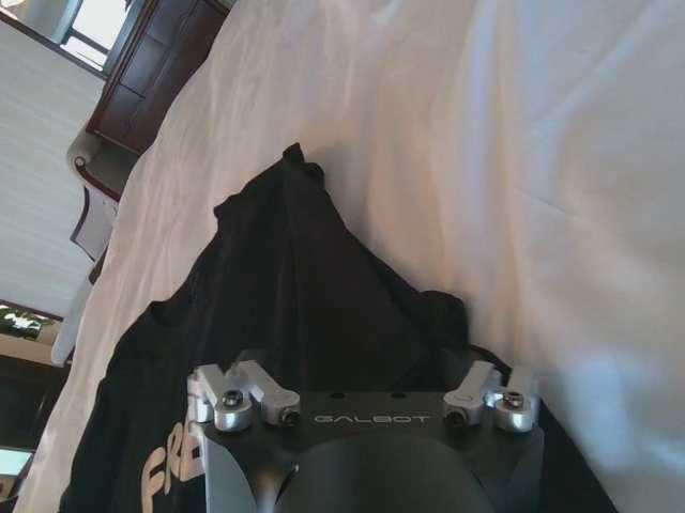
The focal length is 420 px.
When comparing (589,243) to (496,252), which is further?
(496,252)

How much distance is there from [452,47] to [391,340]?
197 mm

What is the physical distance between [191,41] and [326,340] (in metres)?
2.819

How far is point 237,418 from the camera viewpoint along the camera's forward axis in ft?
0.383

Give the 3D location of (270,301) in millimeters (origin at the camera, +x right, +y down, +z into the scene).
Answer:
(-50, 32, 318)

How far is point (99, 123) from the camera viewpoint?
2690mm

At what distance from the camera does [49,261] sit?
3650 millimetres

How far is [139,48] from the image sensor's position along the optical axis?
249.9 cm

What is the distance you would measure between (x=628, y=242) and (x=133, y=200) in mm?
1314

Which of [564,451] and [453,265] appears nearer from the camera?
[564,451]

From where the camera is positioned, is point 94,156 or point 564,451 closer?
point 564,451

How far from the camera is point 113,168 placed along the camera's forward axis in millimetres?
2838

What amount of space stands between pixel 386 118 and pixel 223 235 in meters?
0.210

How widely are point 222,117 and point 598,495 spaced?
719mm

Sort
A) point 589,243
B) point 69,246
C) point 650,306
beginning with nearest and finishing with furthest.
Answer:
point 650,306 → point 589,243 → point 69,246

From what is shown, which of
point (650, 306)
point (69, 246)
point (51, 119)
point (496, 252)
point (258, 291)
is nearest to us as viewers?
point (650, 306)

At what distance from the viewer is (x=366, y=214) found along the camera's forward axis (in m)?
0.281

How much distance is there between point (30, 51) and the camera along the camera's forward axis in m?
2.756

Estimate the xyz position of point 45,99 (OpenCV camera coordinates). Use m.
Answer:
(-2.053, -1.133, 2.933)

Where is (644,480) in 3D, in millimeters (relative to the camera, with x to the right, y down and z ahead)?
(94, 67, 127)

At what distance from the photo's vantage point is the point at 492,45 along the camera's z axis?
0.765ft

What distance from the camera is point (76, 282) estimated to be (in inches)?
151.01

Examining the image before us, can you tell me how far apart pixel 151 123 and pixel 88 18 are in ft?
2.927
